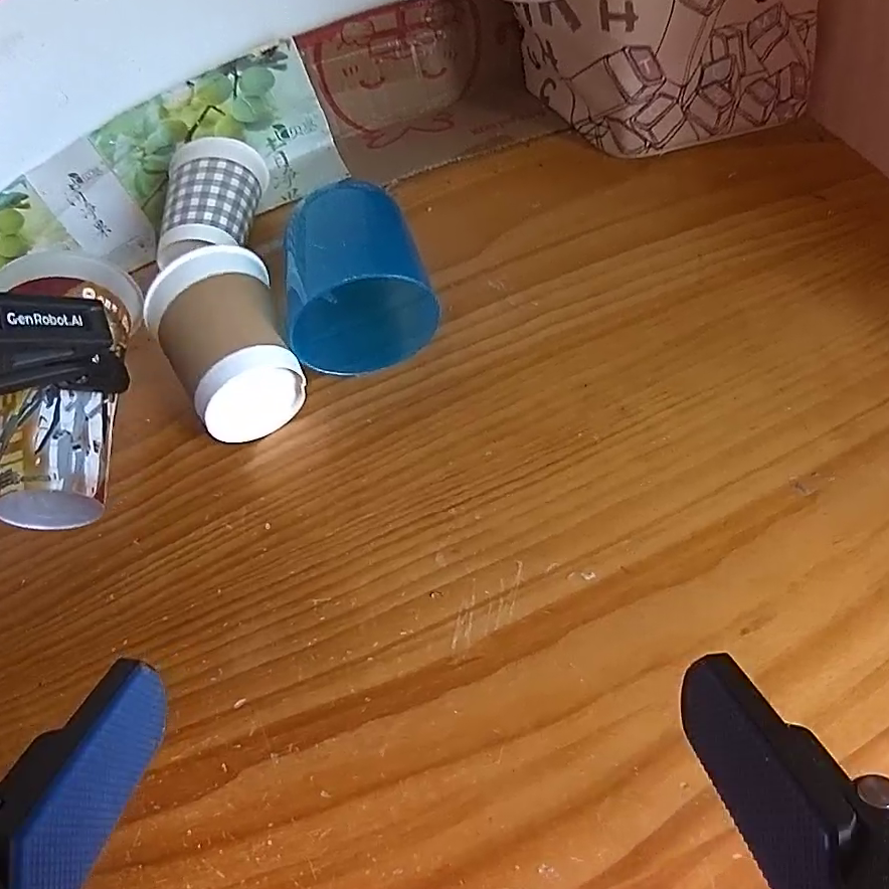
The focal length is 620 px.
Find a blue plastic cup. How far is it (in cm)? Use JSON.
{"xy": [363, 305], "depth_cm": 32.6}
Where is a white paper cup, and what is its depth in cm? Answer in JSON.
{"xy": [217, 177], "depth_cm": 34.1}
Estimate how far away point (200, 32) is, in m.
0.31
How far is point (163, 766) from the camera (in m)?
0.24
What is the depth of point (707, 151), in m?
0.35
